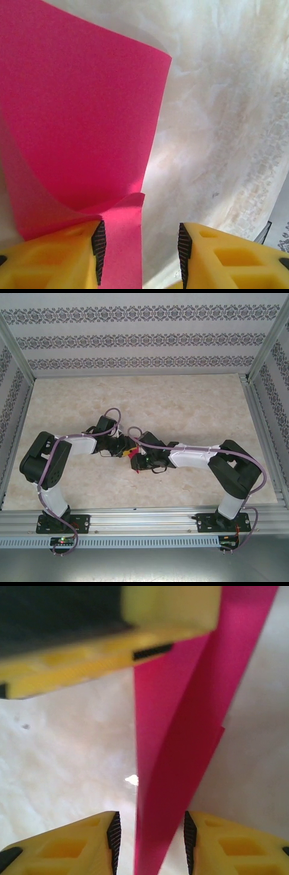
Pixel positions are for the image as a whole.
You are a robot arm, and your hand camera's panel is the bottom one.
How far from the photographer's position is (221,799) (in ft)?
0.321

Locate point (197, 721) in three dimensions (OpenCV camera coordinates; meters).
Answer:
(0.022, -0.004, 0.098)

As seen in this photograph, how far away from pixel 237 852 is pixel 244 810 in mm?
26

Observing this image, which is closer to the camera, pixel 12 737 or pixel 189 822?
pixel 189 822

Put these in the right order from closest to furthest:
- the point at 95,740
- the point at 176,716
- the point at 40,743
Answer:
1. the point at 176,716
2. the point at 95,740
3. the point at 40,743

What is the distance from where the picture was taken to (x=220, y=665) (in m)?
0.092

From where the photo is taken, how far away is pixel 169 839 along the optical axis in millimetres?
109

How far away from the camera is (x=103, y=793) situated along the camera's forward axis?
12.8 cm

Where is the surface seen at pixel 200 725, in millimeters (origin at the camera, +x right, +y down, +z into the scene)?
(23, -2, 98)

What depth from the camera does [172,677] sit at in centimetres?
10.1

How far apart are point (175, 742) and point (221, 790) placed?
2.8cm

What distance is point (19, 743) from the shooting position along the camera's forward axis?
0.516 feet

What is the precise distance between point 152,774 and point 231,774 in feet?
0.116

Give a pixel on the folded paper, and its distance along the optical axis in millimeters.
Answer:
(175, 761), 104 millimeters

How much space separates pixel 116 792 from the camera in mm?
123

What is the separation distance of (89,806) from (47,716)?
0.192ft

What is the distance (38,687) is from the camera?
8.2 centimetres

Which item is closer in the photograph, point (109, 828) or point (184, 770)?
point (109, 828)
